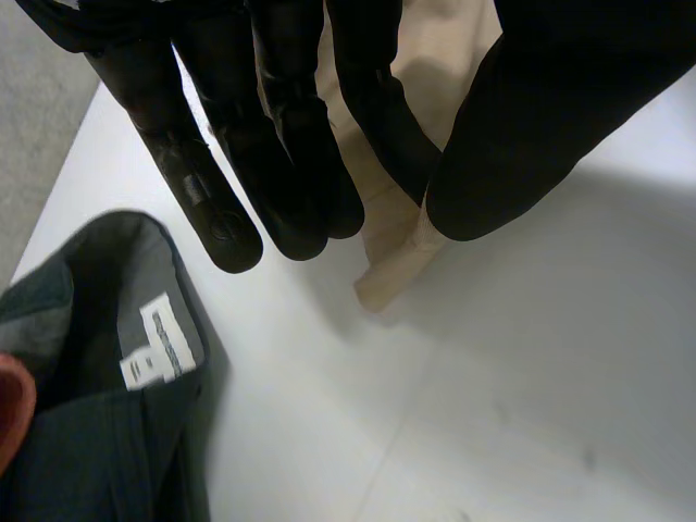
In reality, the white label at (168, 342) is 1.7 cm wide.
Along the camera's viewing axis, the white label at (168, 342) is 20.8 cm out.
